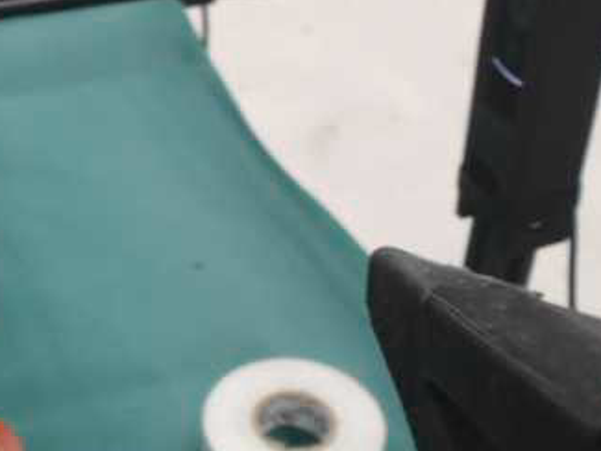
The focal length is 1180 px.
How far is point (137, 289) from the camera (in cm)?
58.9
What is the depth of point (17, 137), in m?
0.694
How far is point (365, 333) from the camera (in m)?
0.565
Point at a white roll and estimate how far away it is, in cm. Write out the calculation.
Pixel: (294, 433)
Opposite edges: (204, 440), (385, 440)
Apparent size = 385 - 204 = 181 px
True size: about 7.5 cm
Distance from the camera = focal length * true size / apparent size = 1180 * 7.5 / 181 = 48.9 cm
